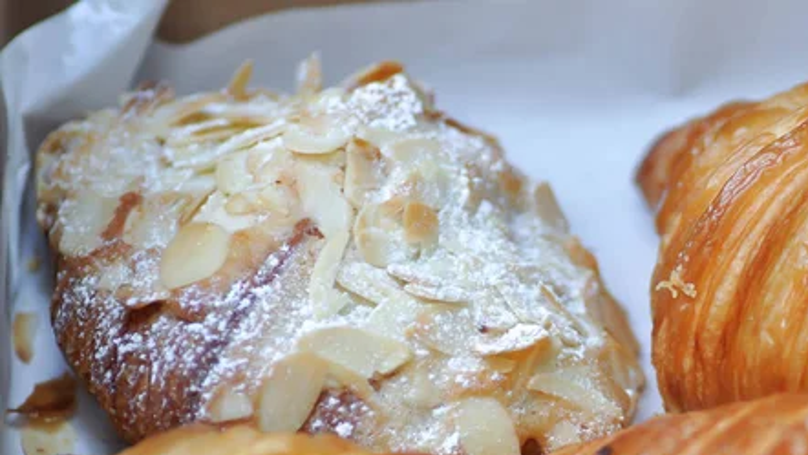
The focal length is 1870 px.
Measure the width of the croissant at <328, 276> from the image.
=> ~78 mm.
